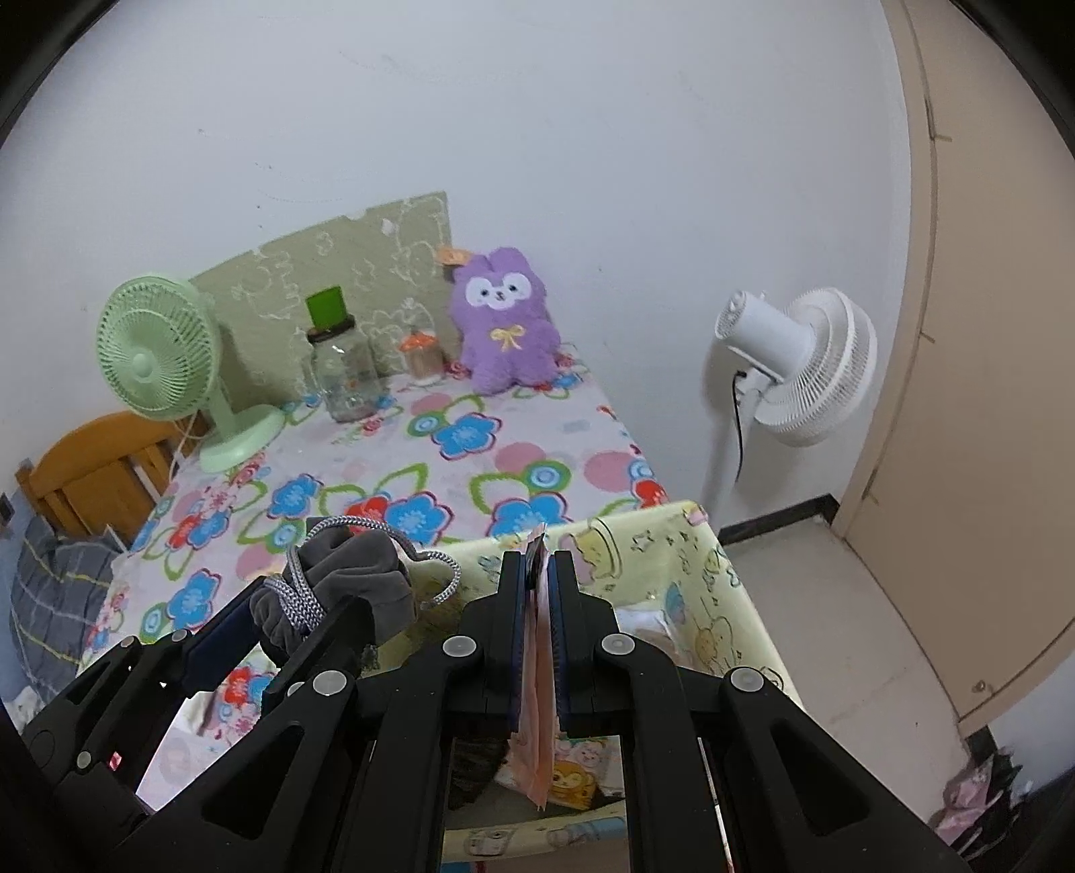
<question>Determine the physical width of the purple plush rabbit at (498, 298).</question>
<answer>12.3 centimetres.</answer>
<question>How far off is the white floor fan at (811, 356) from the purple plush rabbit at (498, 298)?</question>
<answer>49.2 centimetres.</answer>
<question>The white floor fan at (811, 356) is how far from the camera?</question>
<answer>53.6 centimetres.</answer>
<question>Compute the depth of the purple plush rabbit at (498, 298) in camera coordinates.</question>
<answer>53.1 centimetres.</answer>
